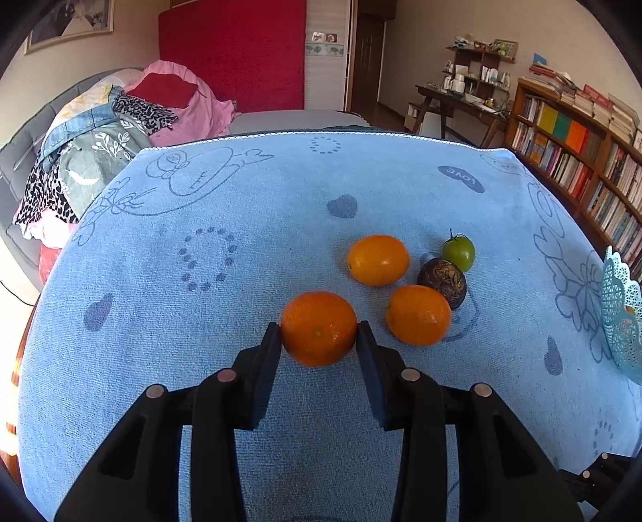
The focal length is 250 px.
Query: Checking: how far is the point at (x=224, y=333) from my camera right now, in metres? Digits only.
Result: 0.142
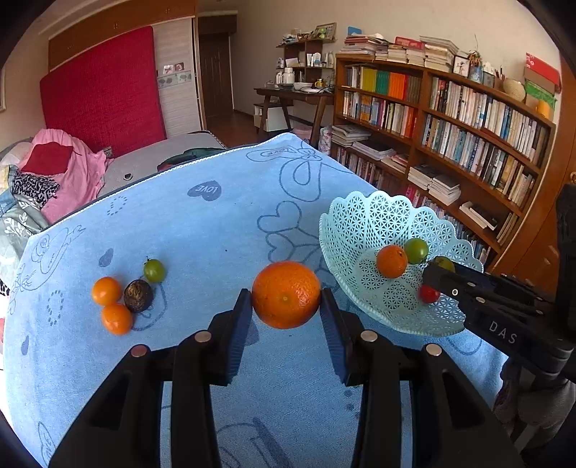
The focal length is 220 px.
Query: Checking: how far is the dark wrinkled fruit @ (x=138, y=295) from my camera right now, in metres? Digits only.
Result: 0.207
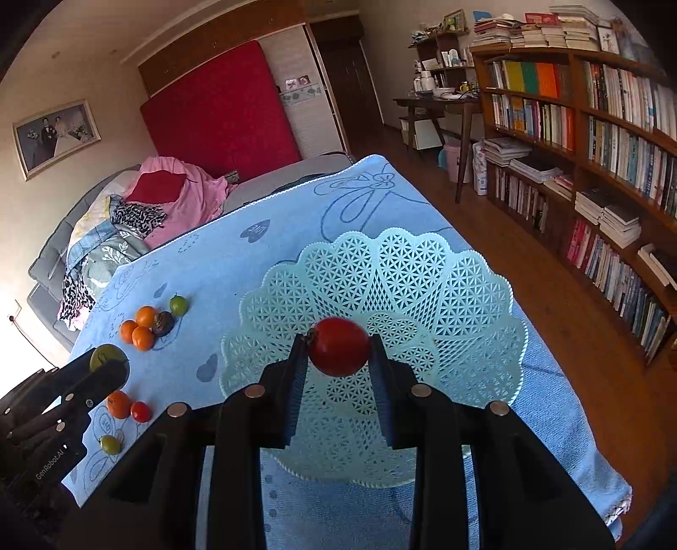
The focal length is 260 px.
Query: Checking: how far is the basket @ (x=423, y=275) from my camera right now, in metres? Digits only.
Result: 0.234
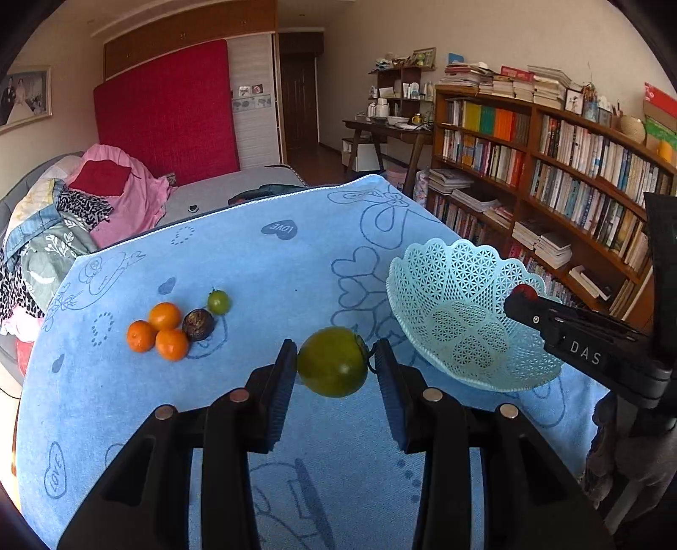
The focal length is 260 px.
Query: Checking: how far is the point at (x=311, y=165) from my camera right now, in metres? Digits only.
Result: 3.626
